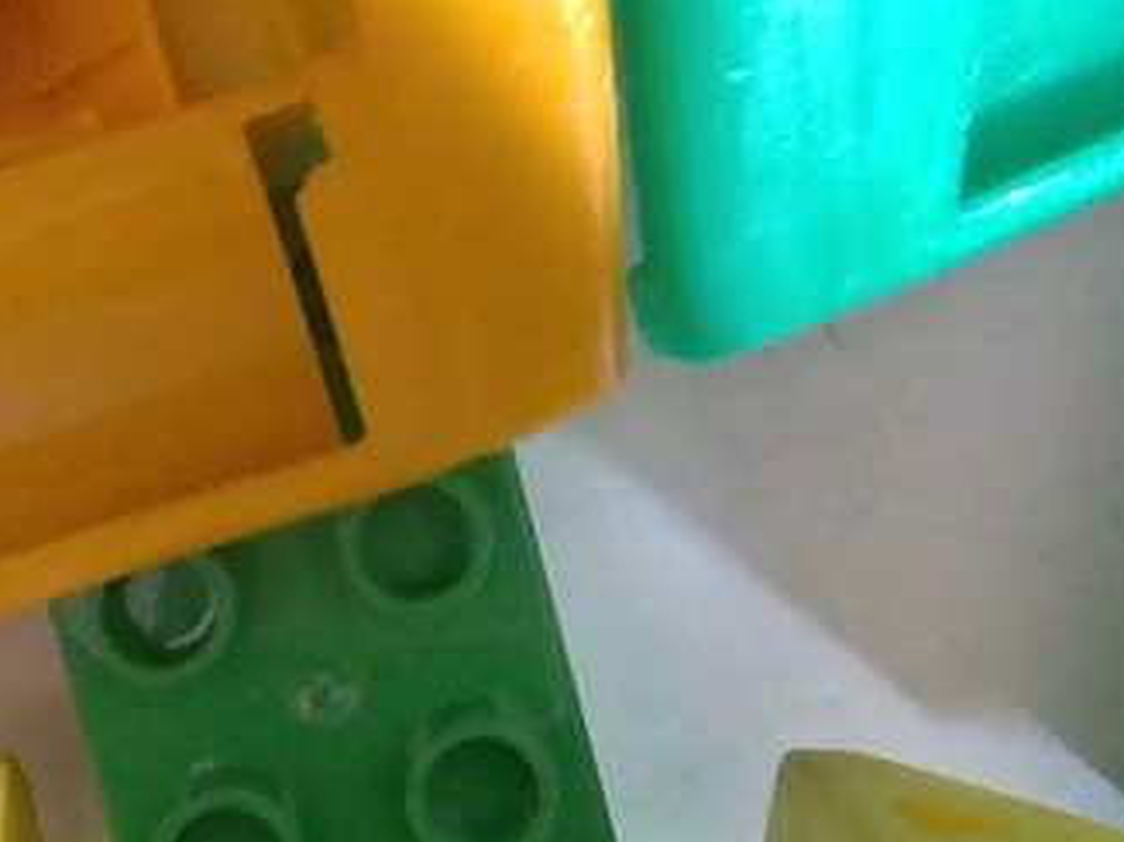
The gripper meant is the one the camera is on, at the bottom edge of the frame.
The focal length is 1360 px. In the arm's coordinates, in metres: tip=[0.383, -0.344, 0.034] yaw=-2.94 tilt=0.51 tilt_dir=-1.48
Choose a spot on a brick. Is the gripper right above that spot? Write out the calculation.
Brick: at (379, 823)
Spot straight below the gripper: (402, 824)
Gap right in the image ≈ -0.002 m
Gap up in the image ≈ 0.002 m
Image right, in the arm's axes = (cos(yaw), sin(yaw)) = (cos(-2.94), sin(-2.94)) = (-0.980, -0.200)
Image up, in the arm's axes = (-sin(yaw), cos(yaw)) = (0.200, -0.980)
Move = gap right * image right + gap up * image up = -0.002 * (-0.980, -0.200) + 0.002 * (0.200, -0.980) = (0.002, -0.002) m
Goal = tip + move = (0.383, -0.344) + (0.002, -0.002) = (0.385, -0.346) m
Distance to move = sqrt(0.002^2 + (-0.002)^2) = 0.003 m
Lined up (within 0.02 m)? 0.003 < 0.02, so yes
